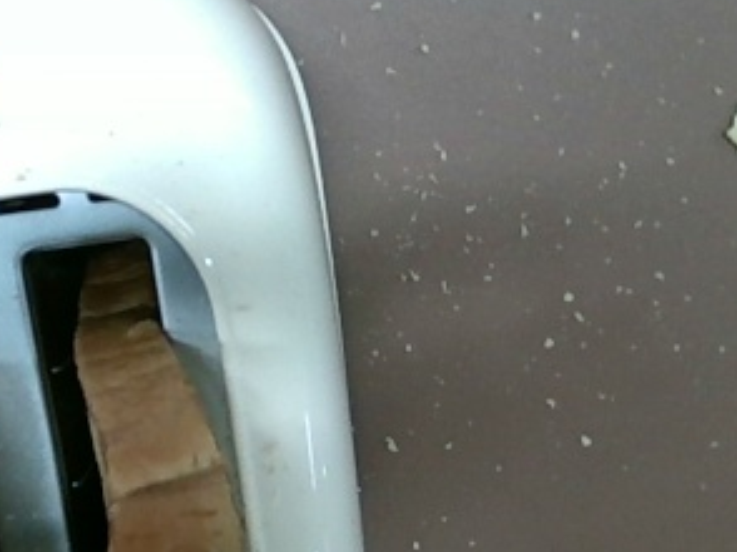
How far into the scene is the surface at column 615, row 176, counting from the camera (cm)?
34.8 centimetres

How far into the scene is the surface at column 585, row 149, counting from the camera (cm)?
34.5 centimetres

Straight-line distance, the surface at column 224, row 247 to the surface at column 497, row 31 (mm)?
187 millimetres

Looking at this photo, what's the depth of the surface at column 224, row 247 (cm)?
17.9 centimetres

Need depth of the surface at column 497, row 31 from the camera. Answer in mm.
335 millimetres

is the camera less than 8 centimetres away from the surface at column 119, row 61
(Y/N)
N

